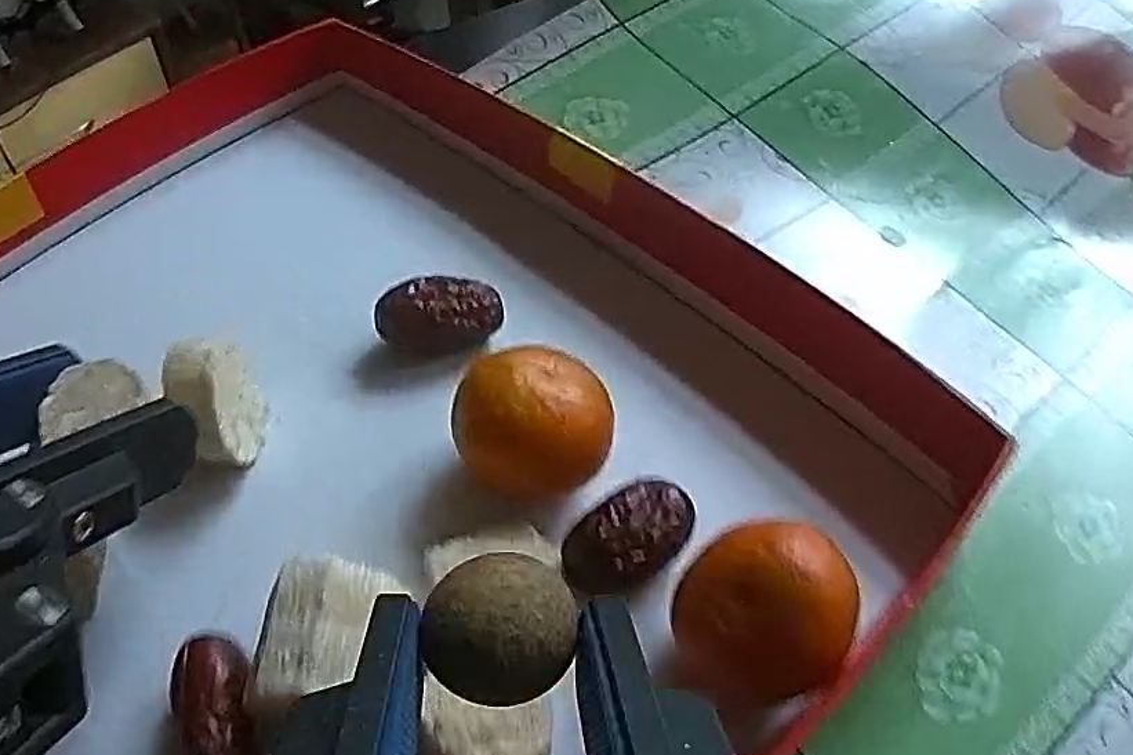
Suppose the robot is aiming for the small brown round fruit seen at [503, 614] but is positioned above the pale cut fruit chunk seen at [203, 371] by mistake. To fix this, should it move right or left? -> Right.
In pixel coordinates where y counts downward from the top row, which of the pale cut fruit chunk or the small brown round fruit seen at [503, 614] has the smaller y value? -> The pale cut fruit chunk.
Reading the picture as a north-up map, is the pale cut fruit chunk further south than the small brown round fruit seen at [503, 614]? -> No.
If the small brown round fruit seen at [503, 614] and the pale cut fruit chunk were packed in a box in reverse order from how the photo shows them, which side would the pale cut fruit chunk be on, left or right? -> Right.
If they were exactly equal in size, which would fill more of the frame: the small brown round fruit seen at [503, 614] or the pale cut fruit chunk? -> The small brown round fruit.
